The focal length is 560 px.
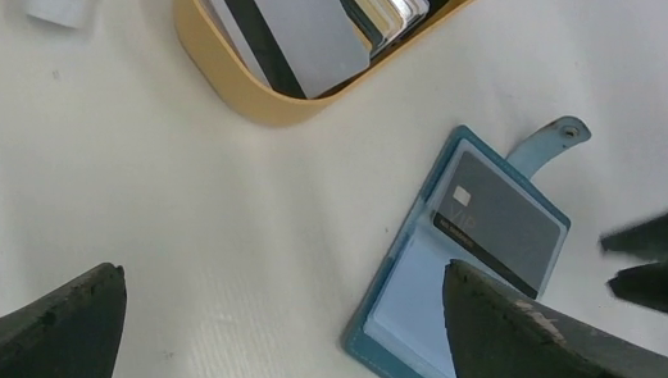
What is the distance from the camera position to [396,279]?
0.975ft

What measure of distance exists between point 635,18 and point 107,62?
16.10 inches

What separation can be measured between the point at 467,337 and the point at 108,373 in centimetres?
8.6

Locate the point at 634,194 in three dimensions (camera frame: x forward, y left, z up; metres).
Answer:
(0.414, -0.214, -0.004)

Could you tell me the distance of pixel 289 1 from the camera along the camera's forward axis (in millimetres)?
265

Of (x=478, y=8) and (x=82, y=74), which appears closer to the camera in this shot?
(x=82, y=74)

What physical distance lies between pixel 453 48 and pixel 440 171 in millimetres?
86

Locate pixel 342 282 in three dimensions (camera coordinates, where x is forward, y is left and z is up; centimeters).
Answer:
(29.1, -0.4, -4.9)

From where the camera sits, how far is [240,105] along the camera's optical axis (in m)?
0.27

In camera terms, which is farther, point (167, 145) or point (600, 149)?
point (600, 149)

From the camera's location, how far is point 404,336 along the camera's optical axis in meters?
0.29

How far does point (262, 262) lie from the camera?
0.27 meters

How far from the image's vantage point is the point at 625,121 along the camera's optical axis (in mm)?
428

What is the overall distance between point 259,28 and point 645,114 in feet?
1.06

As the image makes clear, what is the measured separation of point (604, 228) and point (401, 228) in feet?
0.55

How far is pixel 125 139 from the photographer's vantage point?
25.5 cm

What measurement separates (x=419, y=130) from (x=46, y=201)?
209 millimetres

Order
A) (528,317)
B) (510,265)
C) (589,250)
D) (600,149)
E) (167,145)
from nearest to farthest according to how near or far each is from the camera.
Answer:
(528,317), (167,145), (510,265), (589,250), (600,149)

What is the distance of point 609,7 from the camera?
1.477 feet

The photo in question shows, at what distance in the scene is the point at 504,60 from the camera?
0.38m

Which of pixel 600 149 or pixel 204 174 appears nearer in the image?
pixel 204 174

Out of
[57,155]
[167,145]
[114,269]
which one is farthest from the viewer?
[167,145]

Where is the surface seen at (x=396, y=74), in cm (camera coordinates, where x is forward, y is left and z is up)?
(33.8, -3.7, 6.8)
